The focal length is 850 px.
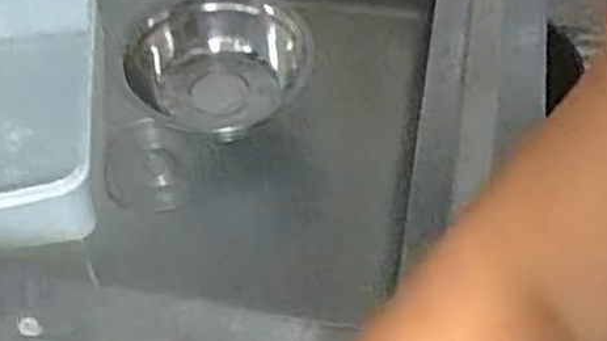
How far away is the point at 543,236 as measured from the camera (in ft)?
1.024

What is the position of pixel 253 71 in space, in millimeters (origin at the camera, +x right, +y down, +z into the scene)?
(-50, -99, 846)

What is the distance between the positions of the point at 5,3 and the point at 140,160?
20.8cm

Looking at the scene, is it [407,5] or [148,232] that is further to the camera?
[407,5]

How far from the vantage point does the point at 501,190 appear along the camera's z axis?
12.88 inches

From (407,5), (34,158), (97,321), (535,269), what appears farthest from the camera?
(407,5)

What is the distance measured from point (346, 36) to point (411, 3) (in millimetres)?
91

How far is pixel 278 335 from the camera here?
1.580 ft

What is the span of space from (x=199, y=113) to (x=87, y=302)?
348 mm

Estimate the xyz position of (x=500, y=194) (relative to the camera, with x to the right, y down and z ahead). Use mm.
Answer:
(75, 9, 326)

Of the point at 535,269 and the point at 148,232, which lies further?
the point at 148,232

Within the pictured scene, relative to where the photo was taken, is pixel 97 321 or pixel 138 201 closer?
pixel 97 321

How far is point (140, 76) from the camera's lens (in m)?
0.777

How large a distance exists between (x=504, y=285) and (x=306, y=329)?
0.183m

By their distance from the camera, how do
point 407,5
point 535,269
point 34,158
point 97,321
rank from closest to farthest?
point 535,269
point 97,321
point 34,158
point 407,5

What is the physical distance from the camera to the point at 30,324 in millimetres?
493

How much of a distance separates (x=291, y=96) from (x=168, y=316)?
32.5 centimetres

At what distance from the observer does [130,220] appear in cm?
79.6

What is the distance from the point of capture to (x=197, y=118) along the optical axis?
2.661 feet

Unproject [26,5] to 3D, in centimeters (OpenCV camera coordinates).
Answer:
(-27.2, -16.2, 82.6)

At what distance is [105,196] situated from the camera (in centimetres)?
78.6

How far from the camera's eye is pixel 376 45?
93.9 cm

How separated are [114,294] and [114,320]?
0.021 meters
